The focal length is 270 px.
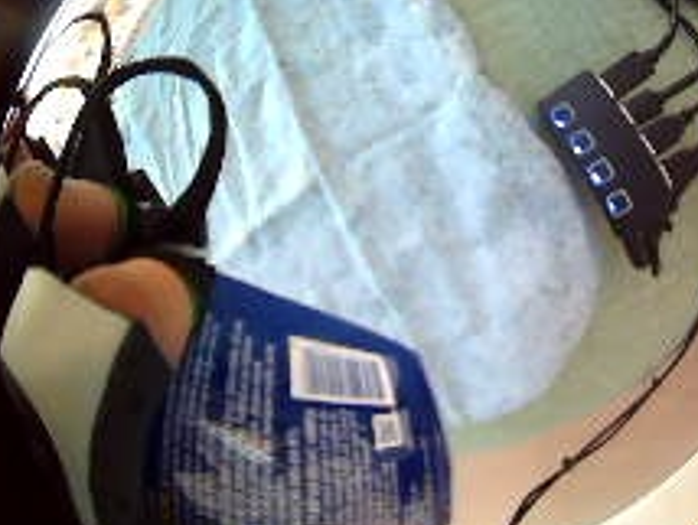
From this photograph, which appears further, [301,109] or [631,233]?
[301,109]

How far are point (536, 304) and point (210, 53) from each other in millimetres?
358

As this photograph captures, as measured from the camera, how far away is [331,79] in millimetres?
157

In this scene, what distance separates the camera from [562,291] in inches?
4.61

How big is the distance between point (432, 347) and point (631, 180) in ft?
0.547

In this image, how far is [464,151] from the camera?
13.0 cm

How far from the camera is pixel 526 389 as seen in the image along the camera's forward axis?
0.457 feet

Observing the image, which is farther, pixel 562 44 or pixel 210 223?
pixel 210 223

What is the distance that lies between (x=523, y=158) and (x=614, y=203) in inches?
2.25

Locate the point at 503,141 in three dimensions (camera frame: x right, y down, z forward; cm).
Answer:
(7.8, -6.2, 11.2)

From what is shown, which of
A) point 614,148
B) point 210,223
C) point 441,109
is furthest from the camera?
point 210,223

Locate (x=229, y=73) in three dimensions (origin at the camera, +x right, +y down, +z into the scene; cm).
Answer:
(-12.0, -16.4, 19.1)

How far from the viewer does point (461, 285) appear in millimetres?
159

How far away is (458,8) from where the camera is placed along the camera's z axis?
109 mm

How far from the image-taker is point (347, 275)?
194mm

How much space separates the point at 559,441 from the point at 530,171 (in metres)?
0.257

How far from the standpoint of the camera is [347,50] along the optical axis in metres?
0.146

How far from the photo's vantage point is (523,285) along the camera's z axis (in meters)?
0.133

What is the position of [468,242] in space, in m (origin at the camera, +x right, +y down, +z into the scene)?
(0.071, -0.011, 0.150)

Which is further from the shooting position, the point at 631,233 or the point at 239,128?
the point at 239,128

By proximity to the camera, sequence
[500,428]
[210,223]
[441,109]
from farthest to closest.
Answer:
1. [210,223]
2. [500,428]
3. [441,109]

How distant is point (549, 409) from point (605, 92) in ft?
0.784

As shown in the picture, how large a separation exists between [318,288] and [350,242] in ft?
0.158
